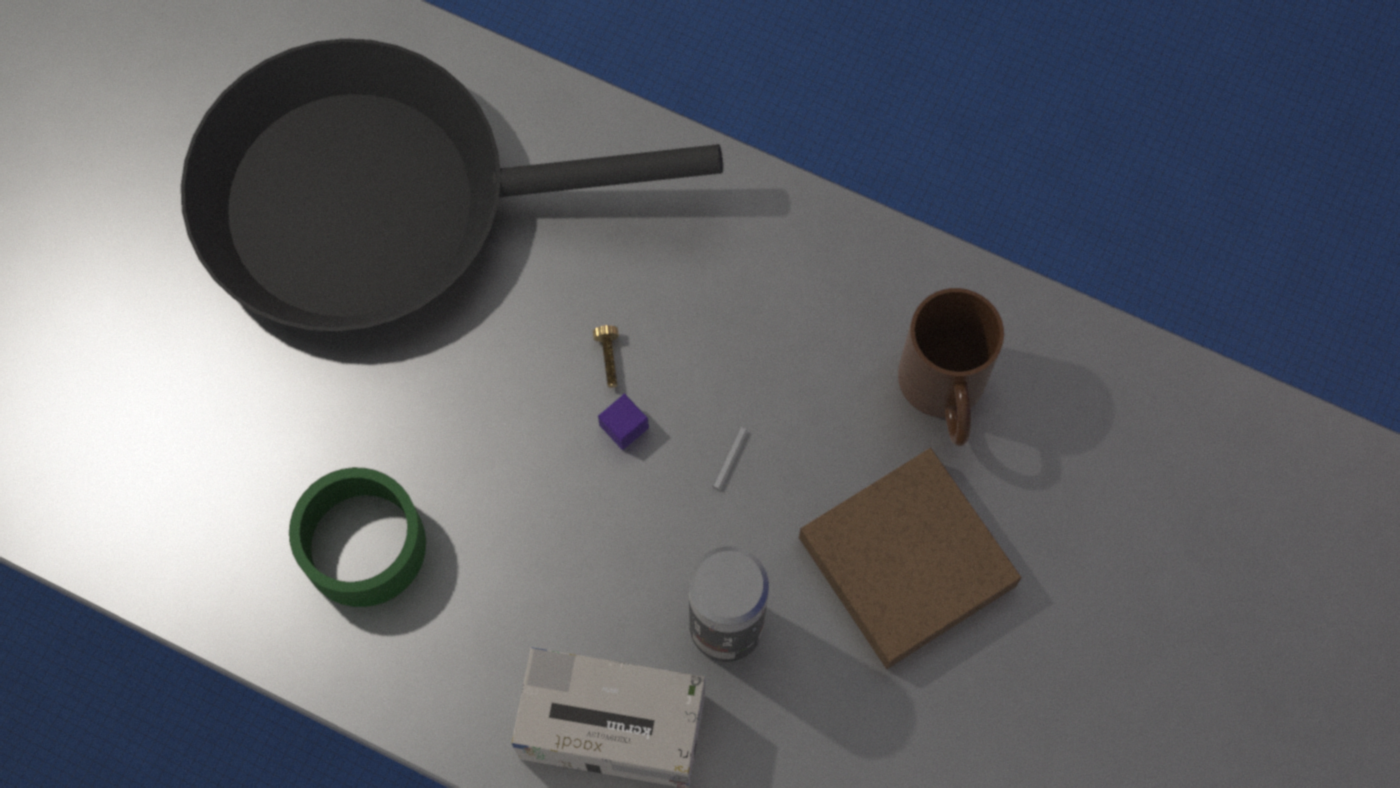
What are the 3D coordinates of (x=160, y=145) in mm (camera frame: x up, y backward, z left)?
(193, -1602, 420)

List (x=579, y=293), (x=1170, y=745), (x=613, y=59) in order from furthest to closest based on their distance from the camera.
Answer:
(x=613, y=59), (x=579, y=293), (x=1170, y=745)

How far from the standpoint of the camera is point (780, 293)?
156.3 centimetres

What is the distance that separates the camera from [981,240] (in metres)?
2.484

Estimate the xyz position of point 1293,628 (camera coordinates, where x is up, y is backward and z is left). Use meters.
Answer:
(-0.169, -1.482, -0.428)

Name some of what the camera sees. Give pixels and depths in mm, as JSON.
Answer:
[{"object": "cube", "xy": [623, 421], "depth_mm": 1503}, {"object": "mug", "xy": [955, 346], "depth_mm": 1546}]

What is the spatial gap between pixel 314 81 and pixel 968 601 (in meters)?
0.642

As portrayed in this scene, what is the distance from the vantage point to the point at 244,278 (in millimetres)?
1551

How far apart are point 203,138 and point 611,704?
0.540 meters

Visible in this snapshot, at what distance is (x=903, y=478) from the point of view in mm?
1486

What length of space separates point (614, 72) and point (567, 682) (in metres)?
1.301

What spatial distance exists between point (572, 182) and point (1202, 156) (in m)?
1.219

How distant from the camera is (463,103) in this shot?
157.2cm

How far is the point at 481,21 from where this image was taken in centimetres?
257.7

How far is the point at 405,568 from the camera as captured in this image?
145.4cm

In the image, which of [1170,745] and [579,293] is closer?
[1170,745]

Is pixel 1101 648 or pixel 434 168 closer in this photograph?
pixel 1101 648

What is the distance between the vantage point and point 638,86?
2.548 metres
